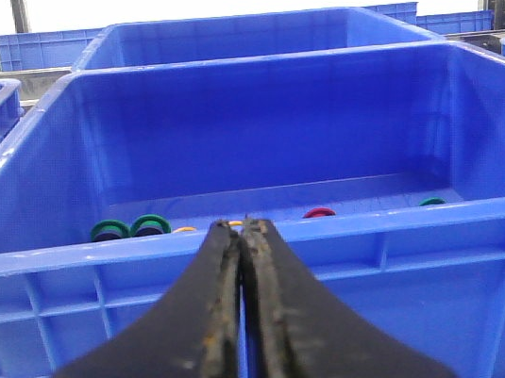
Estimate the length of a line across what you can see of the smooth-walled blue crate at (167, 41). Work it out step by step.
Actual span ≈ 42.9 cm
Edge pixels: (87, 48), (403, 23)
Span in the image = √((403 - 87)² + (48 - 23)²) = 317 px
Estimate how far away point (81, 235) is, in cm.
42.8
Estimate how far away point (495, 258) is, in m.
0.229
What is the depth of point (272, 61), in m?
0.491
